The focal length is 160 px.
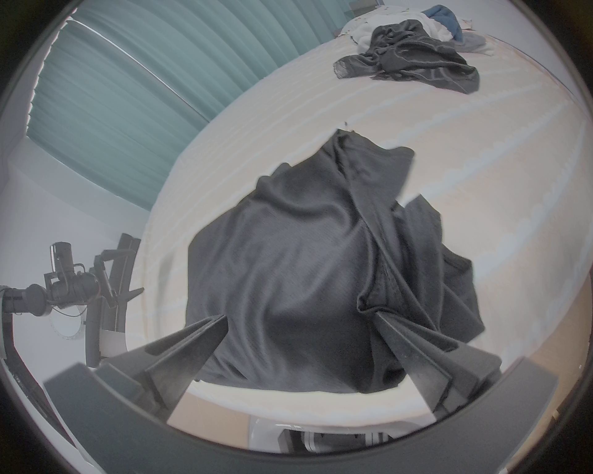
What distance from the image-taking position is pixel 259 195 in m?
0.189

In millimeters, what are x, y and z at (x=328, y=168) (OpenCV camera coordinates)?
(34, -71, 156)

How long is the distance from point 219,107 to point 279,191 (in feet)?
5.362

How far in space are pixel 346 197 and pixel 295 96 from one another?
1.224 ft

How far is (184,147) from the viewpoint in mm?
1334

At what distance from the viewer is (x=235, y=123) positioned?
48.3 centimetres

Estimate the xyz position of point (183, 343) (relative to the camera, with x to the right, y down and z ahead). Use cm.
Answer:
(-4.8, 4.6, 5.2)

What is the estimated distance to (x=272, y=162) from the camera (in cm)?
24.4

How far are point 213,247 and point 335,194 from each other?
168mm

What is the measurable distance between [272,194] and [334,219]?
3.09 inches

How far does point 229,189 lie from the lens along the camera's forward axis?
0.939 ft

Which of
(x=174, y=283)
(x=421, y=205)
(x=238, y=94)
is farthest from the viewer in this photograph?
(x=238, y=94)

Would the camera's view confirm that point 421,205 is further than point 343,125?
No

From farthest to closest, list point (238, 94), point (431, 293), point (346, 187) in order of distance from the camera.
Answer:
1. point (238, 94)
2. point (346, 187)
3. point (431, 293)

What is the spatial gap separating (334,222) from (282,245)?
0.052m

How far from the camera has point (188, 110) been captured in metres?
1.040

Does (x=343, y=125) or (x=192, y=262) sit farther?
(x=192, y=262)

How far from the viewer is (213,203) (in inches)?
11.79

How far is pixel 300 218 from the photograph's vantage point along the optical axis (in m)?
0.150

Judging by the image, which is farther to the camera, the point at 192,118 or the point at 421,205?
the point at 192,118

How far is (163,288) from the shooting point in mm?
307

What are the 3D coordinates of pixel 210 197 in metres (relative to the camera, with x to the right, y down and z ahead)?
(-0.186, -0.088, 0.318)

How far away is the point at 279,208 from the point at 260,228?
3.1 centimetres
